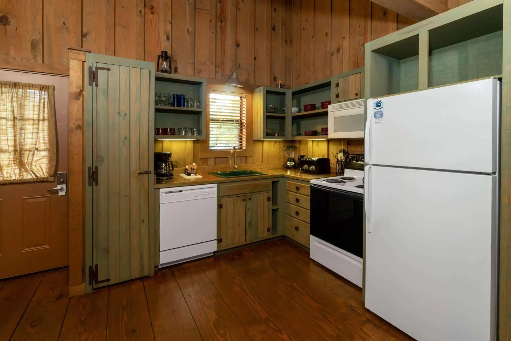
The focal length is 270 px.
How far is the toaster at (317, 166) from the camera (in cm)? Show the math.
Edge pixels: (301, 165), (330, 165)
True span ≈ 37.9 cm
Span in the image = 330 - 301 = 29 px
Depth = focal length · true span / span in the image = 270 · 37.9 / 29 = 352.9 cm
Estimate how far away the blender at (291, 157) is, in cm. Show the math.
Edge pixels: (290, 145), (289, 168)
True span ≈ 38.5 cm
Span in the image = √((290 - 289)² + (168 - 145)²) = 23 px
Depth = focal length · true span / span in the image = 270 · 38.5 / 23 = 452.0 cm
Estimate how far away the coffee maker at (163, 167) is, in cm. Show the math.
Edge pixels: (163, 152), (163, 179)
True span ≈ 31.7 cm
Span in the image = 179 - 152 = 27 px
Depth = focal length · true span / span in the image = 270 · 31.7 / 27 = 317.0 cm
